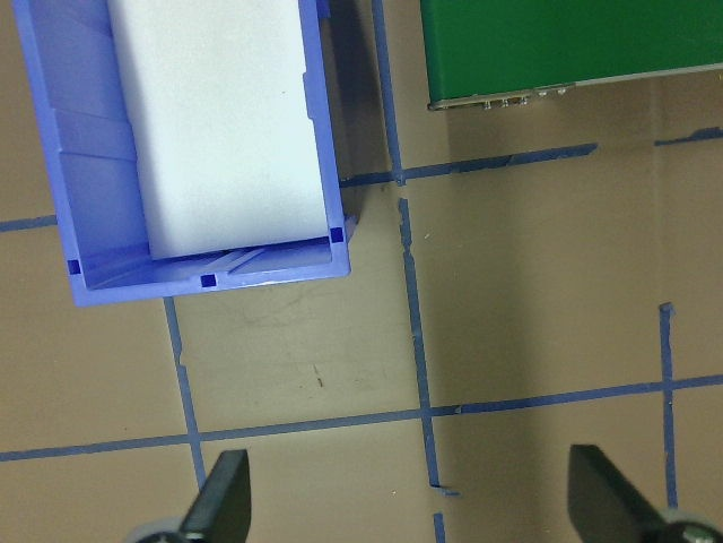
Give me the range from the camera to point x=470, y=167.
approximately 49.0 centimeters
how far away is point x=182, y=25 from the camera in this shot
approximately 45.1 centimeters
Say how far point x=182, y=25 is from point x=497, y=20.
approximately 26.5 centimeters
What's the camera depth reading for point x=356, y=79?
approximately 48.0 centimeters
